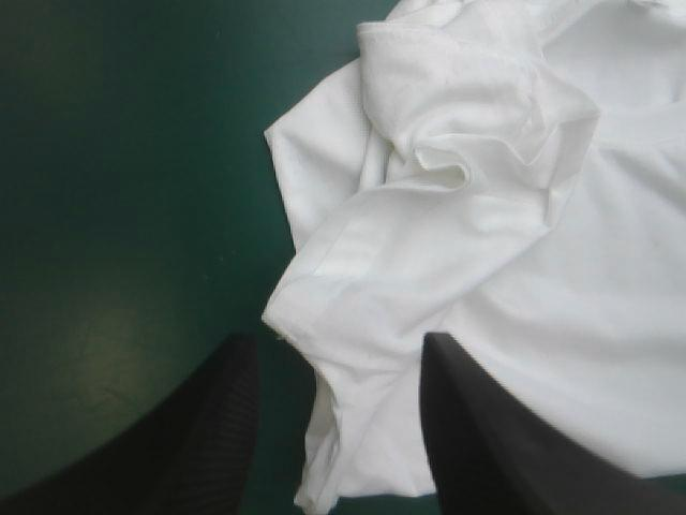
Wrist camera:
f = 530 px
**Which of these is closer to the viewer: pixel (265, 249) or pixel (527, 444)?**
pixel (527, 444)

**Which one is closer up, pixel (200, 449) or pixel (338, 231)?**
pixel (200, 449)

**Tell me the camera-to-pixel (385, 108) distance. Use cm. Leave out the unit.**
27.3

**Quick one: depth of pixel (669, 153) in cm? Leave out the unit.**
30.5

